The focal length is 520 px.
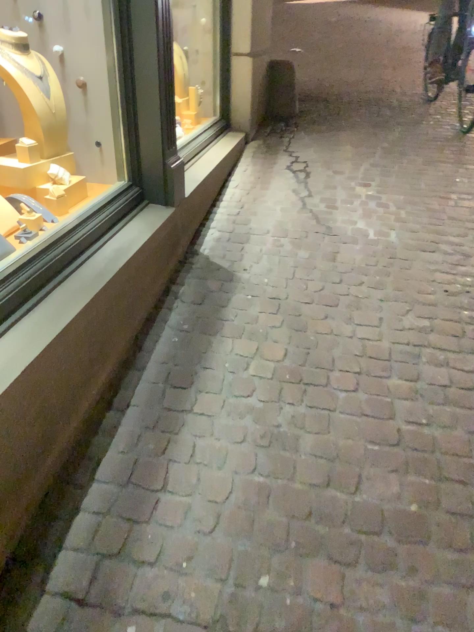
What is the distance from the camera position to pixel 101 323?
1.73 metres

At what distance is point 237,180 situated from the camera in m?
3.44

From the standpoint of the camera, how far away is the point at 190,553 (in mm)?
1313

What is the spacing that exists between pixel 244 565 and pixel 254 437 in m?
0.42

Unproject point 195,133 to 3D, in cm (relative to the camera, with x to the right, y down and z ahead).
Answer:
(-27, -115, 342)

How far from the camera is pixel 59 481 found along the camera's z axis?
1.49 meters

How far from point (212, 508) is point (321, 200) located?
7.35 feet

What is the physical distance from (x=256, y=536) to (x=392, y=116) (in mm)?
4574

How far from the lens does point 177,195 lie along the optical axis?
97.0 inches

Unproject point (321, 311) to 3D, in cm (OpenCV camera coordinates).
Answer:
(36, 1, 220)

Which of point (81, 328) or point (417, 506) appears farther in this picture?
point (81, 328)

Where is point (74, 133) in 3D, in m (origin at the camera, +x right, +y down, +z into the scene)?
(-0.74, -0.80, 2.39)

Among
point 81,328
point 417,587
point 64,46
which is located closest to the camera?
point 417,587

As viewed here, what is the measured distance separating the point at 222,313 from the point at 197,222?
803 millimetres

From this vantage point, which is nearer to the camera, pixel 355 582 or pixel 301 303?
pixel 355 582

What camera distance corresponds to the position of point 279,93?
4.67 meters

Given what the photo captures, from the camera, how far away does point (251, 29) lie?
12.5 feet

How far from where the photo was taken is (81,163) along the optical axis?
7.99ft

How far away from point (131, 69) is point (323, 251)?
4.02ft

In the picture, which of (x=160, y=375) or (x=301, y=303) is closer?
(x=160, y=375)

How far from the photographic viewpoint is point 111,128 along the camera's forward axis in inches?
90.8

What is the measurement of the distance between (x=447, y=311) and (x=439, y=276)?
0.97 feet

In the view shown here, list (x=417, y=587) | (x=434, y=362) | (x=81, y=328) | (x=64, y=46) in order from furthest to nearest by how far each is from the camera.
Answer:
1. (x=64, y=46)
2. (x=434, y=362)
3. (x=81, y=328)
4. (x=417, y=587)
